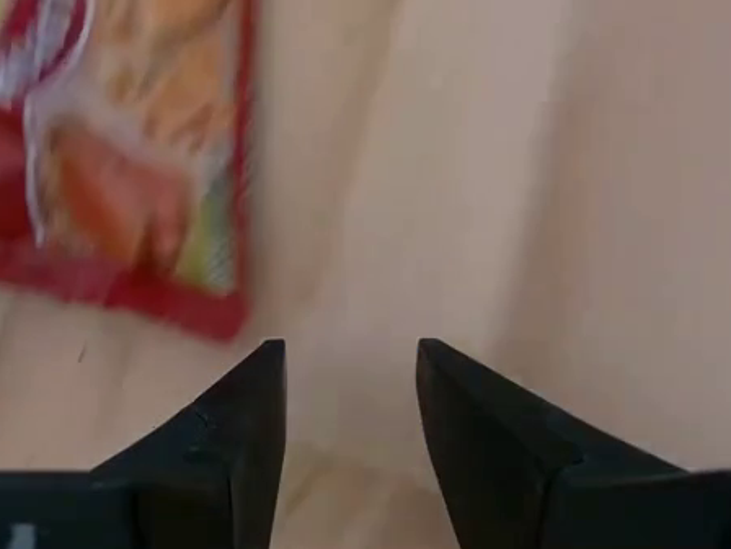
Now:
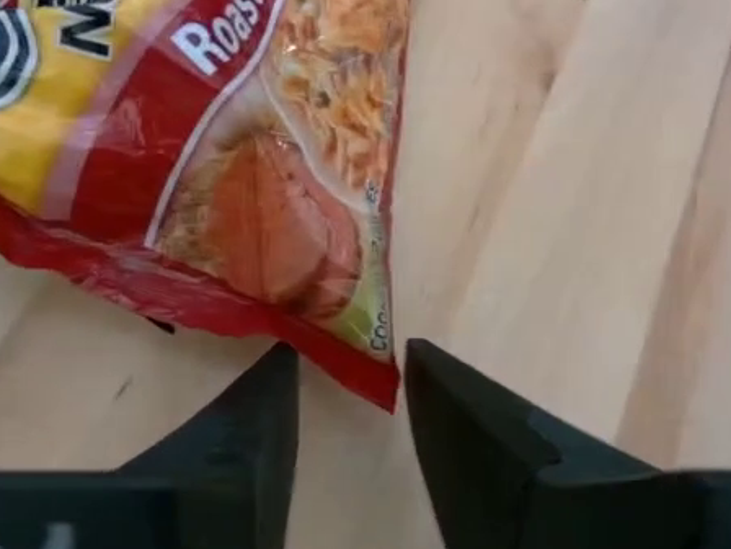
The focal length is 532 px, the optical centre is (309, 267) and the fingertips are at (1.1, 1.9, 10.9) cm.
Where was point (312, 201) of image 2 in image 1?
[130, 177]
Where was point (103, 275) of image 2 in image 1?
[16, 273]
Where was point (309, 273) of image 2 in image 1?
[143, 233]
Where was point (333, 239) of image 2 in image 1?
[158, 200]
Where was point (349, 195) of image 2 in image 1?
[182, 159]
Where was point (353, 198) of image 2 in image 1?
[187, 160]
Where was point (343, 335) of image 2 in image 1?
[193, 286]
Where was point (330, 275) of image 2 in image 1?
[160, 230]
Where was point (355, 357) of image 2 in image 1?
[205, 303]
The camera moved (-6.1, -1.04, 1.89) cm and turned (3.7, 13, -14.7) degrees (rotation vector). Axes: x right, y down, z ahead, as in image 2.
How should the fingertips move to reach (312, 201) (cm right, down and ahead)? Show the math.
Match in image 1: (130, 177)
Lens distortion: small
With the camera's turn undone = (130, 177) rotated by (-3.7, -13, 14.7) degrees = (15, 142)
Shift in x = 15 − 312 = -297 px
Pixels from centre = 15 − 309 = -294 px
Depth = (focal length × move right − pixels from centre × move ahead) / shift = (532 × (-6.1) − (-294) × 1.89) / (-297) = (-3245.2 − (-555.66)) / (-297) = -2689.54 / (-297) = 9.1 cm
Right of the camera = (x − centre x) × depth / focal length = (312 − 309) × 9.1 / 532 = 0.1 cm
Down from the camera = (y − centre y) × depth / focal length = (201 − 267) × 9.1 / 532 = -1.1 cm
Offset = (right, down, depth) − fingertips = (0.1, -1.1, 9.1) − (1.1, 1.9, 10.9) = (-1.0, -3.0, -1.8) cm
If I closed now, would that point be between the fingertips? no
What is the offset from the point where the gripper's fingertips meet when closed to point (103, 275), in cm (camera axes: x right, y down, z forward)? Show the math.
Match in image 1: (16, 273)
Lens distortion: small
With the camera's turn undone = (16, 273) rotated by (-3.7, -13, 14.7) degrees = (-160, 206)
Shift in x = -160 − 103 = -263 px
Pixels from centre = -160 − 309 = -469 px
Depth = (focal length × move right − pixels from centre × move ahead) / shift = (532 × (-6.1) − (-469) × 1.89) / (-263) = (-3245.2 − (-886.41)) / (-263) = -2358.79 / (-263) = 9.0 cm
Right of the camera = (x − centre x) × depth / focal length = (103 − 309) × 9.0 / 532 = -3.5 cm
Down from the camera = (y − centre y) × depth / focal length = (275 − 267) × 9.0 / 532 = 0.1 cm
Offset = (right, down, depth) − fingertips = (-3.5, 0.1, 9.0) − (1.1, 1.9, 10.9) = (-4.6, -1.8, -1.9) cm
If I closed now, would that point be between the fingertips? no
